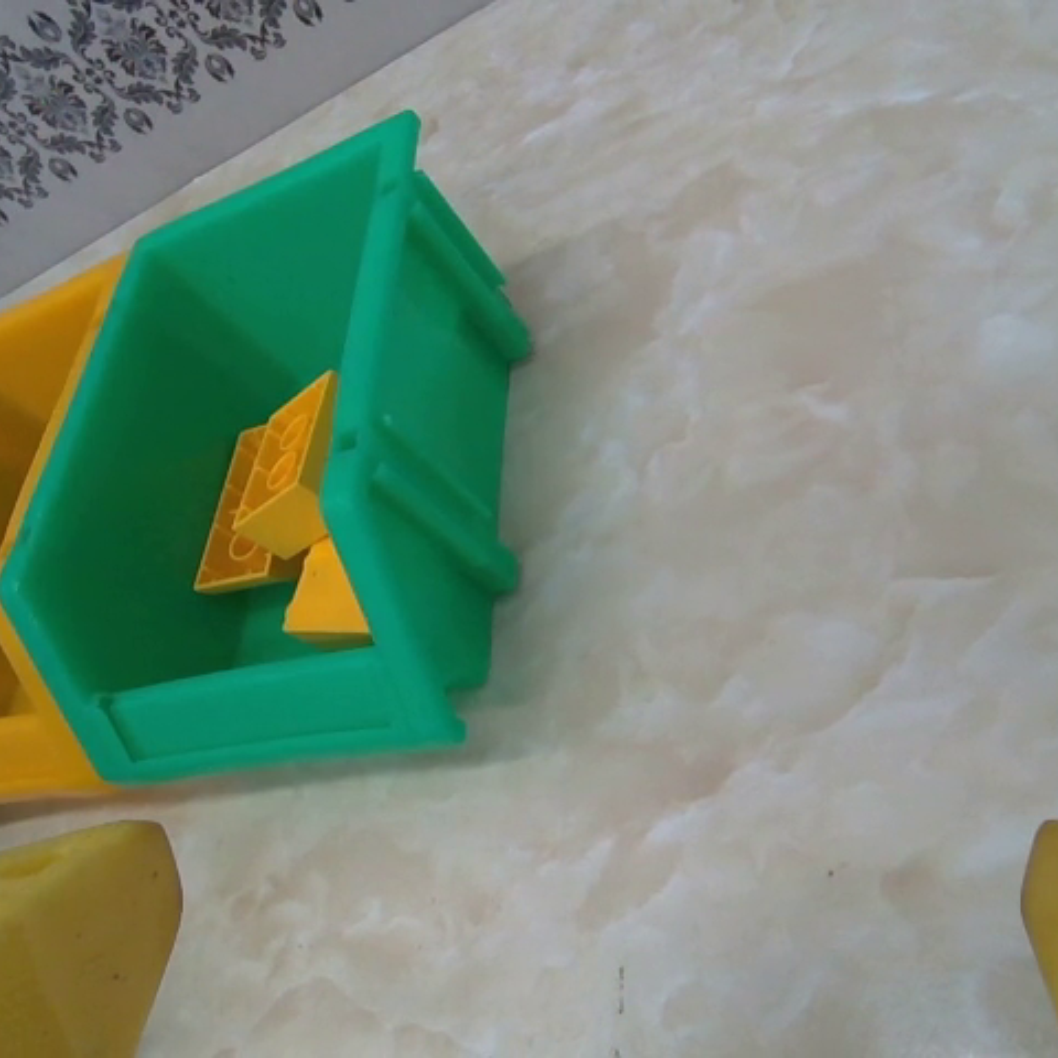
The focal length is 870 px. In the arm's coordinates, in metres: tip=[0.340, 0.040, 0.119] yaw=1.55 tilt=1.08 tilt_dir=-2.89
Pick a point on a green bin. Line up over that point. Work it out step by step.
Green bin: at (444, 505)
Where the gripper would land: (843, 964)
Error right in the picture ~ -0.073 m
Error up in the picture ~ 0.106 m
Picture right, in the arm's axes = (cos(yaw), sin(yaw)) = (cos(1.55), sin(1.55)) = (0.021, 1.000)
Picture up, in the arm's axes = (-sin(yaw), cos(yaw)) = (-1.000, 0.021)
Move = error right * picture right + error up * picture up = -0.073 * (0.021, 1.000) + 0.106 * (-1.000, 0.021) = (-0.108, -0.071) m
Target = tip + move = (0.340, 0.040) + (-0.108, -0.071) = (0.232, -0.031) m
Length of the move = sqrt((-0.108)**2 + (-0.071)**2) = 0.129 m
Lined up before the move (within 0.02 m)? 0.129 >= 0.02, so no
